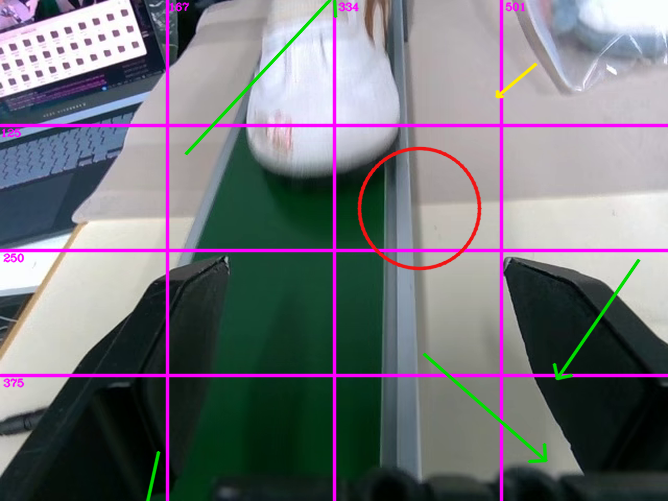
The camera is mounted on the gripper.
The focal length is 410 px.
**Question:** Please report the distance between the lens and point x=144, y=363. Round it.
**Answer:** Roughly 0.06 metres.

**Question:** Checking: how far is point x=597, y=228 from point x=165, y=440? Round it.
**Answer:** Roughly 0.23 metres.

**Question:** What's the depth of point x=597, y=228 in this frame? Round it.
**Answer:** Roughly 0.22 metres.

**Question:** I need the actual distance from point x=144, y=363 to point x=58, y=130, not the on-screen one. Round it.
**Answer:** Roughly 0.62 metres.

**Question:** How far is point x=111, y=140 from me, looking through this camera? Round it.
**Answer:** Roughly 0.51 metres.

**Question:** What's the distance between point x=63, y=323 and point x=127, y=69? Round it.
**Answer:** Roughly 0.45 metres.

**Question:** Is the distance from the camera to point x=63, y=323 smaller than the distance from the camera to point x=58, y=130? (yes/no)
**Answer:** Yes.

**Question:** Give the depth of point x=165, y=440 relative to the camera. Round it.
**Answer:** Roughly 0.07 metres.

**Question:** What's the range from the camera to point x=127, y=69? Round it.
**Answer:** Roughly 0.56 metres.

